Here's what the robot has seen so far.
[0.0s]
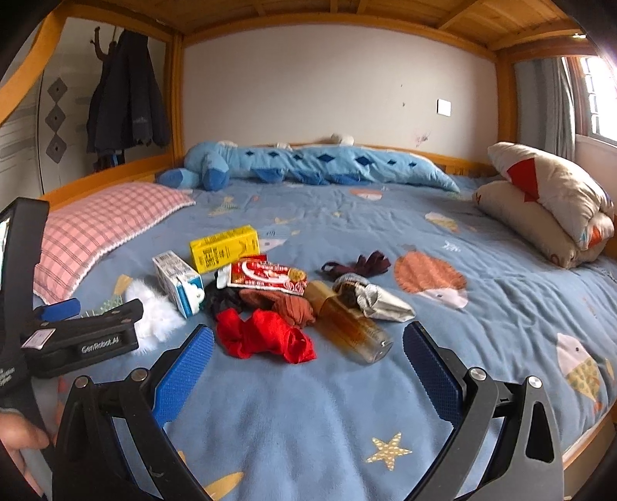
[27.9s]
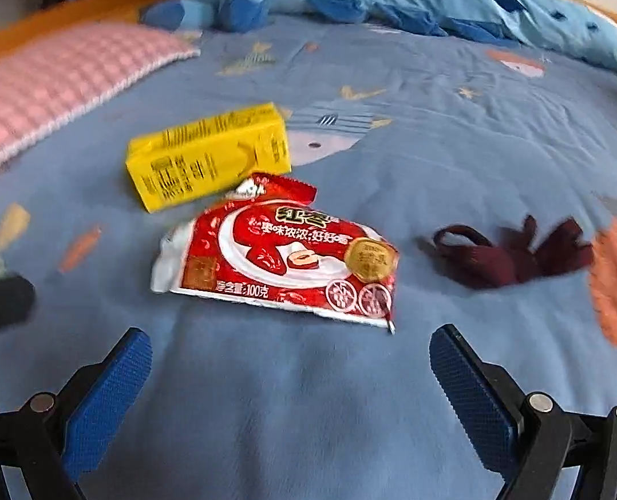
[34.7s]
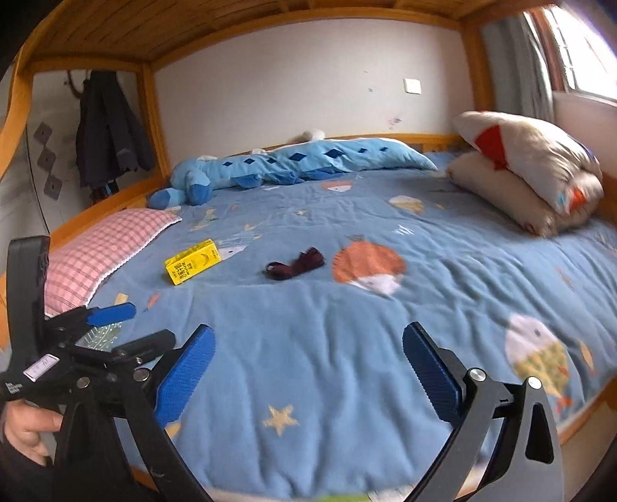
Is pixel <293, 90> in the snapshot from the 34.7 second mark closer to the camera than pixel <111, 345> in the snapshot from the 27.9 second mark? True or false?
False
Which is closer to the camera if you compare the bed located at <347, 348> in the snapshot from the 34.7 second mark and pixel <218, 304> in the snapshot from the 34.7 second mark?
bed located at <347, 348> in the snapshot from the 34.7 second mark
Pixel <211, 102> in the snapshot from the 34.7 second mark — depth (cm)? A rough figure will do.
107
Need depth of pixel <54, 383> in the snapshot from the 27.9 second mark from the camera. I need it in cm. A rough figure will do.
15
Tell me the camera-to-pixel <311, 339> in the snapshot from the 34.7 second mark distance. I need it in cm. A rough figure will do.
29
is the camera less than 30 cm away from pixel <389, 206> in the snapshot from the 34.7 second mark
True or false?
False
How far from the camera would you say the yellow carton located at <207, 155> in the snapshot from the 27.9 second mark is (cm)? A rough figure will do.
24
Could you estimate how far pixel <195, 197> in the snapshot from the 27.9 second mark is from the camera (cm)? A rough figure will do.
26
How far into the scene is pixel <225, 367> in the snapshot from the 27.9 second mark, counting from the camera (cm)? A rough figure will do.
16
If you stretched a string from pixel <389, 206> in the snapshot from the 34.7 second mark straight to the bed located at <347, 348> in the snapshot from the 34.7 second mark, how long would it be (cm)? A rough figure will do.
53
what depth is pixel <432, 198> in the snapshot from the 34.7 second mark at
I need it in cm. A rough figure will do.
70
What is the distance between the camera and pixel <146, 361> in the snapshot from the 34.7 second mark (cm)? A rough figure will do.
12
